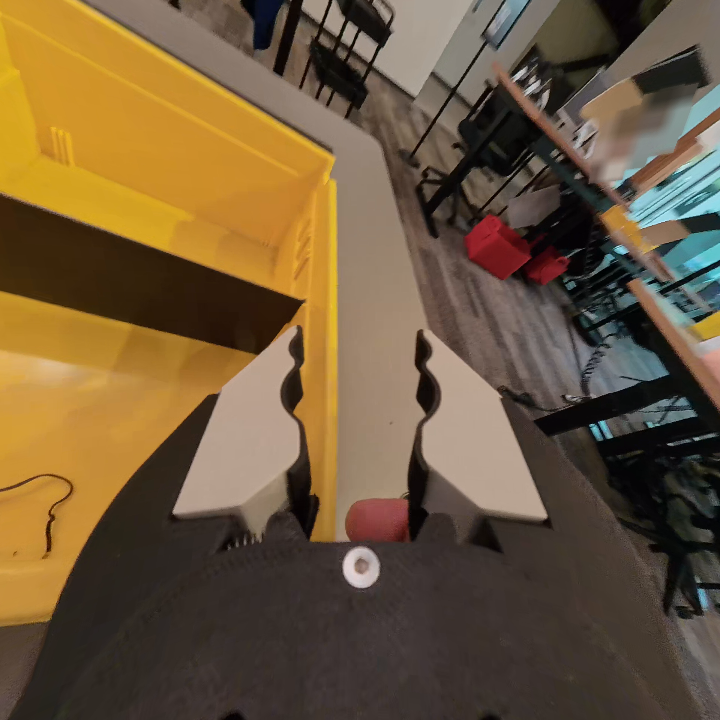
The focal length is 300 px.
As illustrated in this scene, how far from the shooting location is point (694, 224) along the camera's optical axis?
2.371 meters

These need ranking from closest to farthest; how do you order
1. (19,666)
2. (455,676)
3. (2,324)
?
(455,676) < (19,666) < (2,324)

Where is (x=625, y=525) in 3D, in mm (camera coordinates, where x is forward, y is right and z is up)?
(1594, 1402, -874)

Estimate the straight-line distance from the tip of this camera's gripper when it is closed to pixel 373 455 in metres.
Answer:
0.140

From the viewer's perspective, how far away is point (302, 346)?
0.407ft

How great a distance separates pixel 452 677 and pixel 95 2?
0.648 m

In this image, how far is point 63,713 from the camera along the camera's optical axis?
3.6 centimetres

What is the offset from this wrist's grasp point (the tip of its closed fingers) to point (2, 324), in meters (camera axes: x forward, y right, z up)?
(0.015, -0.199, 0.005)

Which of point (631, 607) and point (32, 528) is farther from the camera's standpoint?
point (32, 528)

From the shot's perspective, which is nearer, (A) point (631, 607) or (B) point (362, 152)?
(A) point (631, 607)

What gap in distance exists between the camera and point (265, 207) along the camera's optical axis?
27.7 cm

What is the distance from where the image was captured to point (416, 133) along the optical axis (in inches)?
133.39

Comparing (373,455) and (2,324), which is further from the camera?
(373,455)

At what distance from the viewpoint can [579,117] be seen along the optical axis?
2.427m

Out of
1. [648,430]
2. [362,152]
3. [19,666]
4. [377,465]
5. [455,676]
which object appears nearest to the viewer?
[455,676]

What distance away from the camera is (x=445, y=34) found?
3.465 metres

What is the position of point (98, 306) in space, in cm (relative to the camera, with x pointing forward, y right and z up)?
(18.8, -16.2, 3.3)

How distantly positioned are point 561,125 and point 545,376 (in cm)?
211.7

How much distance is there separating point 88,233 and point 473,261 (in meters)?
2.631

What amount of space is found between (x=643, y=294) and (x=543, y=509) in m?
1.415

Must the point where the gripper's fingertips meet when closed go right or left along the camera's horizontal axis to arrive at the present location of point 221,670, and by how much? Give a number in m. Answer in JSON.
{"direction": "left", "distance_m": 0.019}

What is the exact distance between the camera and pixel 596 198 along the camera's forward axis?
208.5 cm

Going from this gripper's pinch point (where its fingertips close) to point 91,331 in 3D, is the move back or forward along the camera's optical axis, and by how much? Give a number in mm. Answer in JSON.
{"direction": "forward", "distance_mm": 37}

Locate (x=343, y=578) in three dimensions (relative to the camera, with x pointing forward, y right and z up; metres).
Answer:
(0.049, -0.003, -0.035)

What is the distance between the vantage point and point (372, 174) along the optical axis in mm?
532

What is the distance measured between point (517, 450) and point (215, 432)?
0.077 m

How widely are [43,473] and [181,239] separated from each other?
0.192 metres
